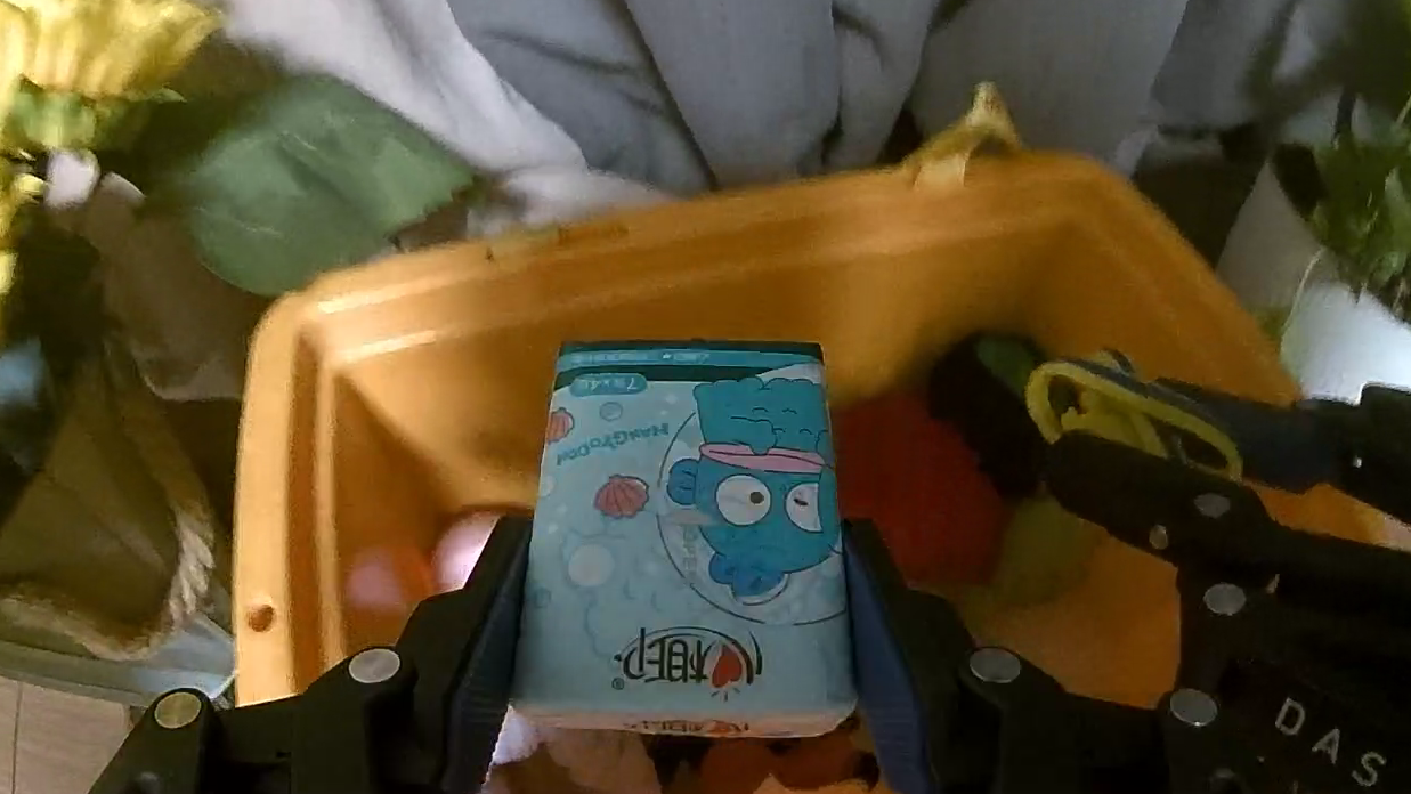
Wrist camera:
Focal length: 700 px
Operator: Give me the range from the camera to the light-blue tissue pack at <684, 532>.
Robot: 10.8 cm
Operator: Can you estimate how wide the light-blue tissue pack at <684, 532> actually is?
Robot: 5.0 cm
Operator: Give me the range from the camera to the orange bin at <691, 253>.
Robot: 19.7 cm
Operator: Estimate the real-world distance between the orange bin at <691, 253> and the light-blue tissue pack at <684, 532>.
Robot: 10.6 cm
